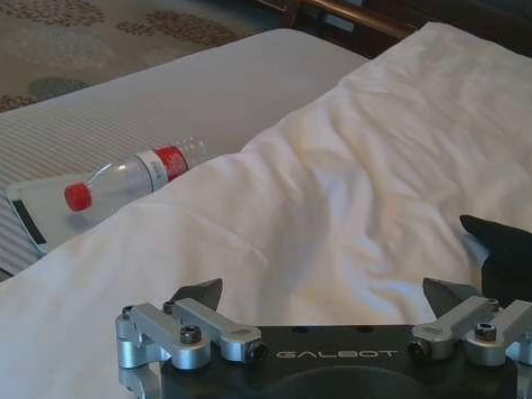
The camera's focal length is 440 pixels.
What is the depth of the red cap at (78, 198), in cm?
50.5
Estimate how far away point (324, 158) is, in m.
0.453
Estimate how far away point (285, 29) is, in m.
1.548
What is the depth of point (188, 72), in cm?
99.8
